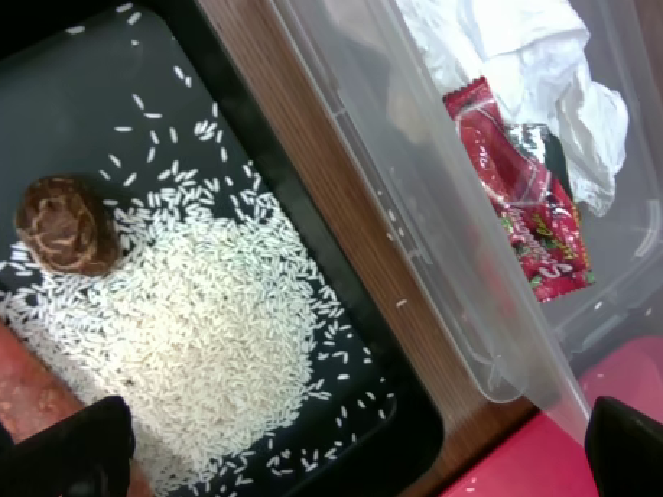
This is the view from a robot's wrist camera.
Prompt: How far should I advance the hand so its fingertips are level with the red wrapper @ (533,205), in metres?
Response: approximately 0.153 m

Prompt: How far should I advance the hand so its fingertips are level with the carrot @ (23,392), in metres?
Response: approximately 0.077 m

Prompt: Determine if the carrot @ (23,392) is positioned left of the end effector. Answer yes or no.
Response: yes

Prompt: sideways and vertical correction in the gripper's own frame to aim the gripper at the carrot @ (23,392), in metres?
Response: left 0.140 m, then down 0.063 m

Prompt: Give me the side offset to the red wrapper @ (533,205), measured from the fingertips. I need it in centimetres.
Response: right 8.6 cm

